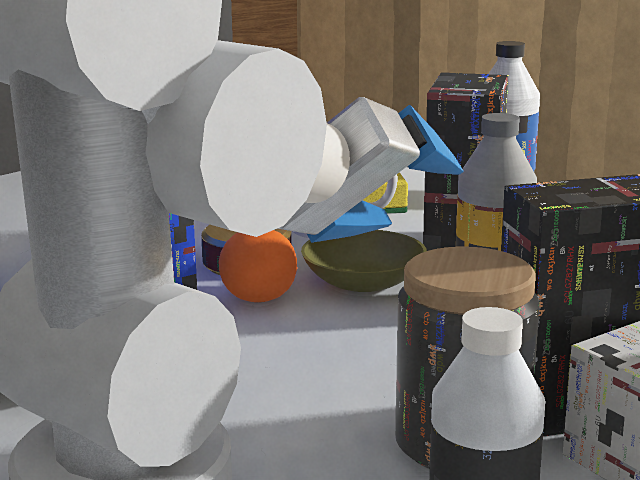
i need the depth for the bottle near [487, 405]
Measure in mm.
524 mm

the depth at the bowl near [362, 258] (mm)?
998 mm

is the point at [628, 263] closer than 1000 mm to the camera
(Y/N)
Y

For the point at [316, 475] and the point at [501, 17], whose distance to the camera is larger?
the point at [501, 17]

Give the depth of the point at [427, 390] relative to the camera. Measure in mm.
646 mm

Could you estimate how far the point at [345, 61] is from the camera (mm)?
4872 mm

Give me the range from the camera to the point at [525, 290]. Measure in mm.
631 mm

